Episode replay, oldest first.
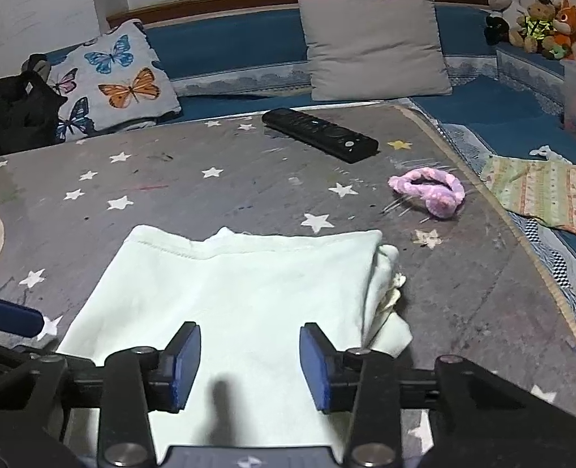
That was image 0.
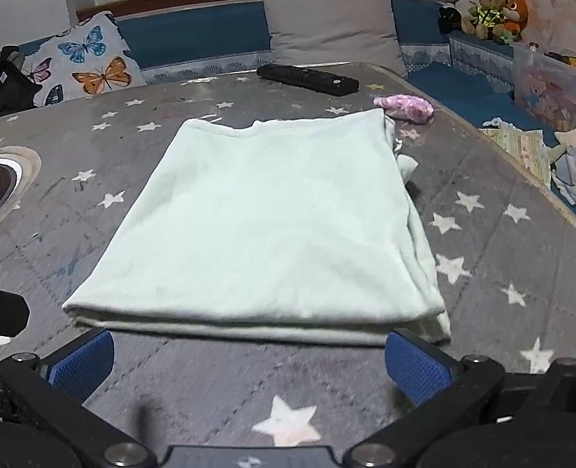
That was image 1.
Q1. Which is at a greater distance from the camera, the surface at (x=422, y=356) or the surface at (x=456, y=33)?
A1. The surface at (x=456, y=33) is deeper.

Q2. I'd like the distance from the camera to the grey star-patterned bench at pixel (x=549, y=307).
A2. Estimated at 198mm.

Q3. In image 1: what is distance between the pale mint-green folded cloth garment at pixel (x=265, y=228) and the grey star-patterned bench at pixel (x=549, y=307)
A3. I get 168mm.

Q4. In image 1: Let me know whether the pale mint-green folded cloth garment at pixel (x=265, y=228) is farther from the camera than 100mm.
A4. yes

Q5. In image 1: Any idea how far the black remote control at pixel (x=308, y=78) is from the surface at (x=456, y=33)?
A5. Around 1715mm, point to point.

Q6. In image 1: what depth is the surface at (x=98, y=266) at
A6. Looks like 227mm.

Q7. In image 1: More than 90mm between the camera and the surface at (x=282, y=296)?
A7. yes

